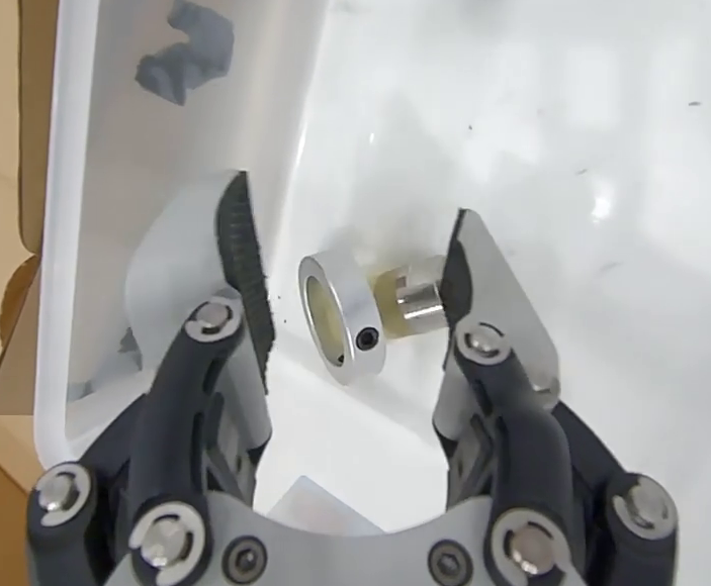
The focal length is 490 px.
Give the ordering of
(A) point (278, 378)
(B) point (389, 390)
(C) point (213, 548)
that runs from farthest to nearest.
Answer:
1. (A) point (278, 378)
2. (B) point (389, 390)
3. (C) point (213, 548)

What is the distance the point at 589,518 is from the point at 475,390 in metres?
0.025

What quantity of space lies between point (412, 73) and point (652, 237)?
0.308 feet

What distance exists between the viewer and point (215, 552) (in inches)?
2.57

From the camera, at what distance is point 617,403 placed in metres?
0.169

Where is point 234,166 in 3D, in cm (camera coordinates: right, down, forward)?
(-4.5, -4.7, 17.4)

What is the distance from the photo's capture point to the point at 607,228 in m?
0.153

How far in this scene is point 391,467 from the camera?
217mm

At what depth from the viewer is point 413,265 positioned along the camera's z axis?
180 millimetres

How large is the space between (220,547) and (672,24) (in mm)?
164

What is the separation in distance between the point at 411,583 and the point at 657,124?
0.139 m

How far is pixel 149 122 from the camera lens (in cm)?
13.2

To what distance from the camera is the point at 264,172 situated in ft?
0.618

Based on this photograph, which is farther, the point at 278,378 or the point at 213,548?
the point at 278,378

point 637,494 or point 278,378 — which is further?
point 278,378

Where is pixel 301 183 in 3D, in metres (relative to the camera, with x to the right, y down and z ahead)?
(-0.022, -0.044, 0.192)

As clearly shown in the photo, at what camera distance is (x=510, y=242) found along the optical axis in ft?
0.547

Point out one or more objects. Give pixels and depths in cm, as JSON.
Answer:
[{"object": "silver shaft coupling", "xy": [345, 316], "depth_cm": 15.5}, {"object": "tray wall", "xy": [66, 84], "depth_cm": 10.8}]
